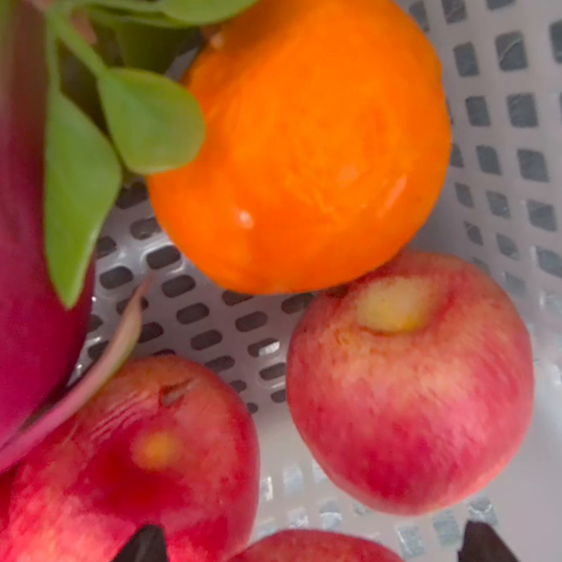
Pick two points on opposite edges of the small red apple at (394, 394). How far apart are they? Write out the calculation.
True size ≈ 5.6 cm
Edge pixels: (305, 441), (525, 327)
Size in the image = √((525 - 305)² + (441 - 327)²) = 248 px
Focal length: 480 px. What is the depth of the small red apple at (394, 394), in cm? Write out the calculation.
Depth = focal length · true size / size in the image = 480 · 5.6 / 248 = 10.8 cm
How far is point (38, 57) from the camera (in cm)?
7.8
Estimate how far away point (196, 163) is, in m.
0.079
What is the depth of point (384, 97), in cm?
7.6
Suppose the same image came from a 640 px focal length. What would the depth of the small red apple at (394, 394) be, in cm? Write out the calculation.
Depth = focal length · true size / size in the image = 640 · 5.6 / 248 = 14.5 cm
